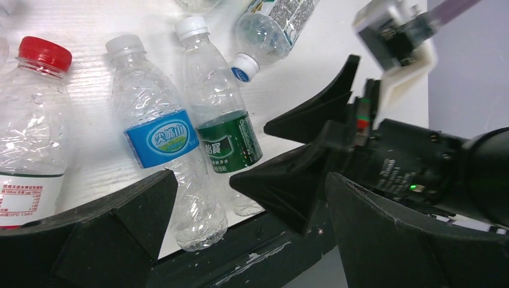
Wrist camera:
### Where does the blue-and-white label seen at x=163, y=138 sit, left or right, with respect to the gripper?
left

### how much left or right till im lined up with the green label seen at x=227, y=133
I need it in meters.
0.029 meters to the left

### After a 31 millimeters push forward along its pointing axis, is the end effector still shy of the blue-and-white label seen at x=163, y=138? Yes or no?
yes

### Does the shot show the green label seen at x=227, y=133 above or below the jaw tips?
above

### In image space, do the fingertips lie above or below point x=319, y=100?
below

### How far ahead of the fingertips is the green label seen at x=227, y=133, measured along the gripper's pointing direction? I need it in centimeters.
roughly 10.4 centimeters

